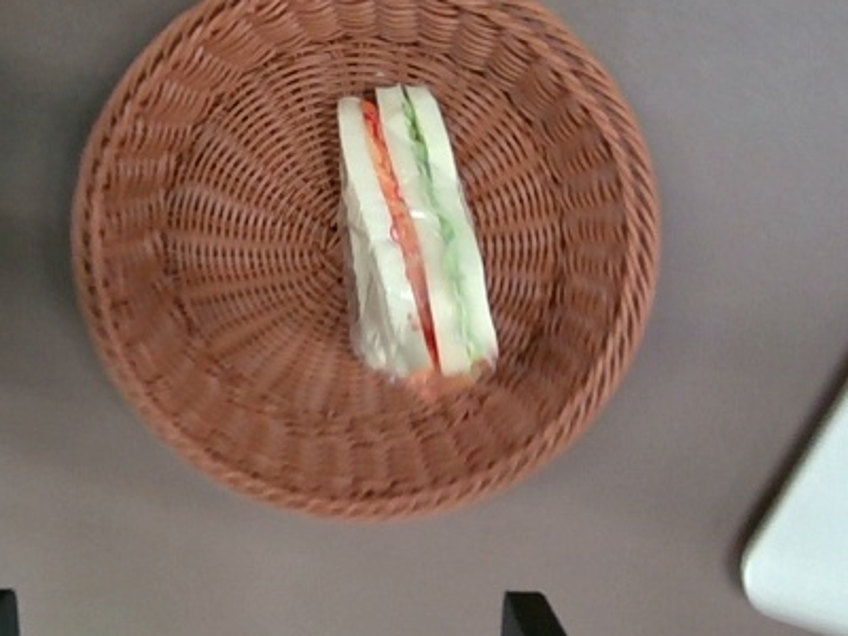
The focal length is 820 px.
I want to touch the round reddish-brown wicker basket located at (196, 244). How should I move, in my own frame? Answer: Looks like 5.9 centimeters left, 5.5 centimeters up and 30.8 centimeters forward.
